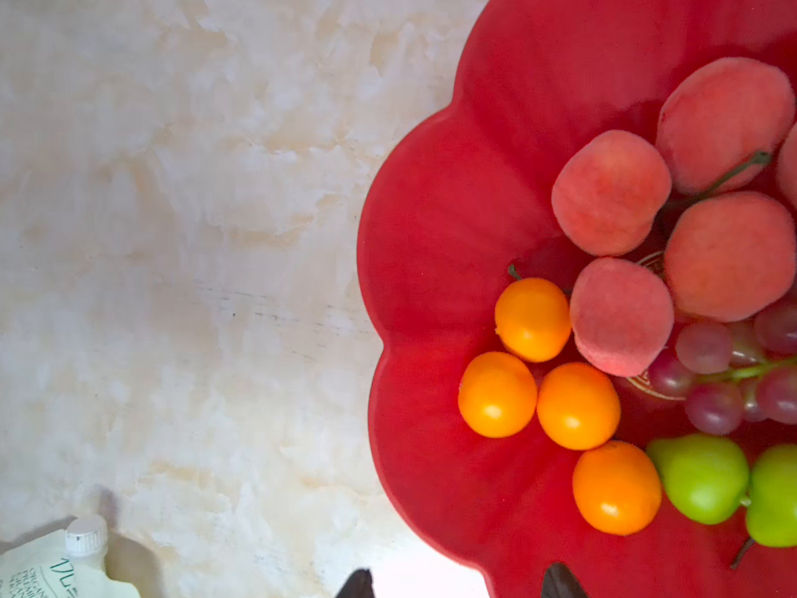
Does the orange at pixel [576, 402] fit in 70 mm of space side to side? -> Yes.
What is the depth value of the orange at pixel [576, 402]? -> 163 mm.
